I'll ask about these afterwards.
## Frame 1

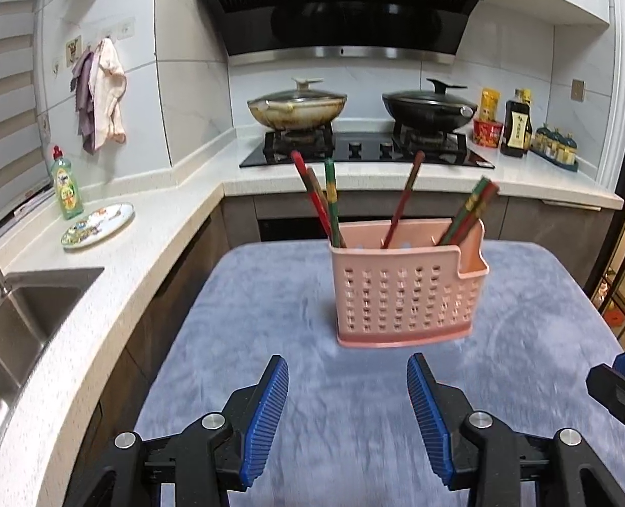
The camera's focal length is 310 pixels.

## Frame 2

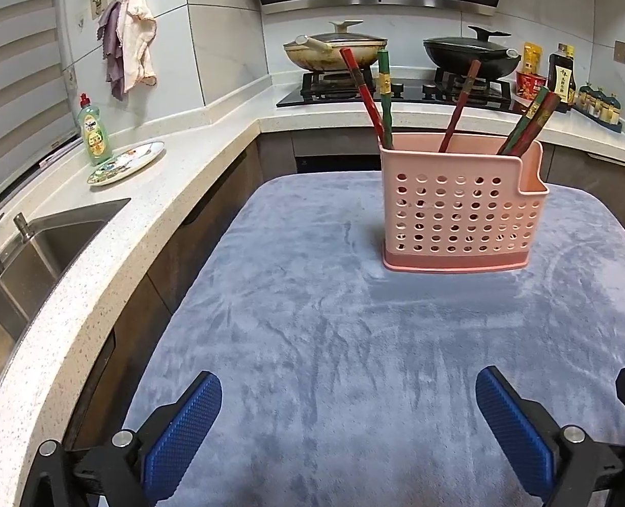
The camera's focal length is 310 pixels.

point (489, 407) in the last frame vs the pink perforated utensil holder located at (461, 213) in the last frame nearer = point (489, 407) in the last frame
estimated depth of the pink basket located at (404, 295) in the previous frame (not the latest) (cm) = 33.4
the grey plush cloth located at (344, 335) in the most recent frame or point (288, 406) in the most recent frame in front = point (288, 406) in the most recent frame
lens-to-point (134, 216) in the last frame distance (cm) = 41.0
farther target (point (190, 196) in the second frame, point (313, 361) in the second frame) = point (190, 196) in the second frame
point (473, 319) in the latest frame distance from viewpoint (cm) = 27.7
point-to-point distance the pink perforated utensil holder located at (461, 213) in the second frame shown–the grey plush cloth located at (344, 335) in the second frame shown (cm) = 16.8
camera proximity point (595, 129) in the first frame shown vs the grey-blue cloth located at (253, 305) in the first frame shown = grey-blue cloth located at (253, 305) in the first frame shown
